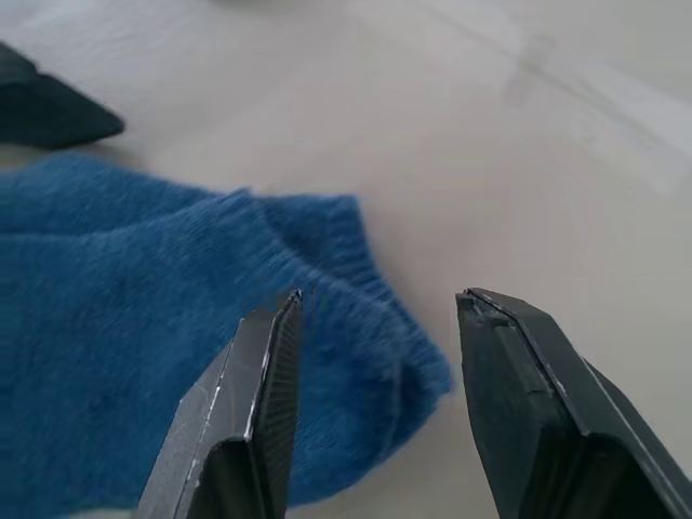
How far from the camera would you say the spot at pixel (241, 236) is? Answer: 122 millimeters
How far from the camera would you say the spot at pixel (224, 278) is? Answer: 119 millimeters
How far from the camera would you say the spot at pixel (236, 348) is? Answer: 72 millimeters
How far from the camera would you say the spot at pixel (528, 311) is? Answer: 78 millimeters
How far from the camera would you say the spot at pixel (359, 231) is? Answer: 136 millimeters
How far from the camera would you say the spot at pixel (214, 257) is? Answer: 121 millimeters
